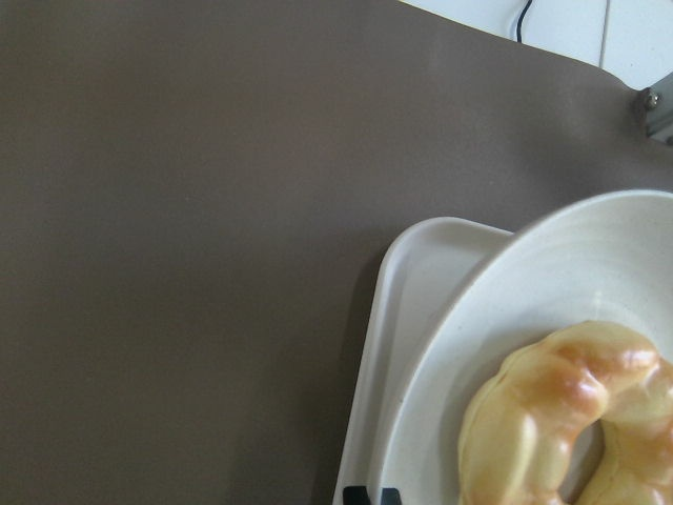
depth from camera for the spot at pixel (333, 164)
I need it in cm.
22.9cm
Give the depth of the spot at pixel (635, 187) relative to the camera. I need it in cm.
25.9cm
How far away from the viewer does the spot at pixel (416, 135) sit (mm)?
240mm
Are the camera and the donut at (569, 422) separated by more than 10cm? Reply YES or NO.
YES
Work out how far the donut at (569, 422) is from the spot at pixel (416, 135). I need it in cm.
14.4cm
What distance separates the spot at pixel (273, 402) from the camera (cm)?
20.1cm
